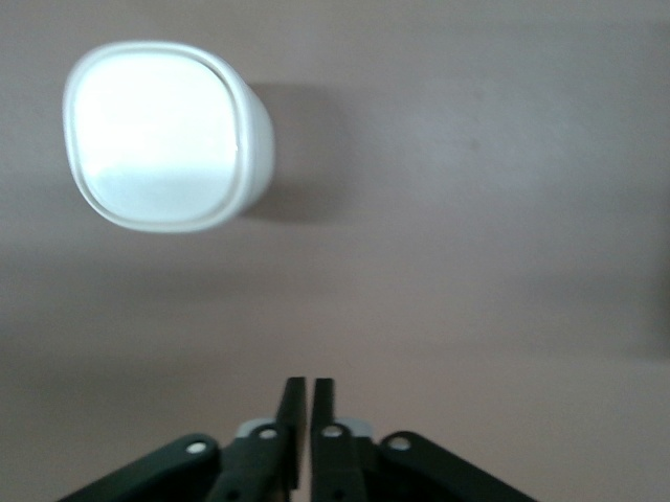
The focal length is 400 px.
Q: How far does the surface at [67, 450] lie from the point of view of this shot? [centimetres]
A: 48.0
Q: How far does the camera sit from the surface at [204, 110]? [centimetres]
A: 27.2
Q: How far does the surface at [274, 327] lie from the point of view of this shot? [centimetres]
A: 44.2
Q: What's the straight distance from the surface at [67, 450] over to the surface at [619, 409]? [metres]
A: 0.646
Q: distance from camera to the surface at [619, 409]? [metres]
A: 0.450
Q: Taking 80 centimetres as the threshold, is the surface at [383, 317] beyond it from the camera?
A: No.
